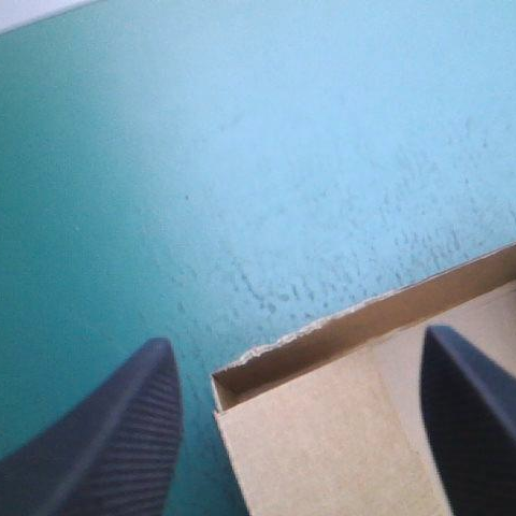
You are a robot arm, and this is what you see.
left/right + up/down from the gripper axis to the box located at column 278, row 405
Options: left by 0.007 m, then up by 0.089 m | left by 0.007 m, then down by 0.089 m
left by 0.007 m, then down by 0.089 m

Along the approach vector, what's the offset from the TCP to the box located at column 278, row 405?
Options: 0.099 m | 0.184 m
0.099 m

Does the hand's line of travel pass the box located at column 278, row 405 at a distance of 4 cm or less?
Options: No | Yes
No

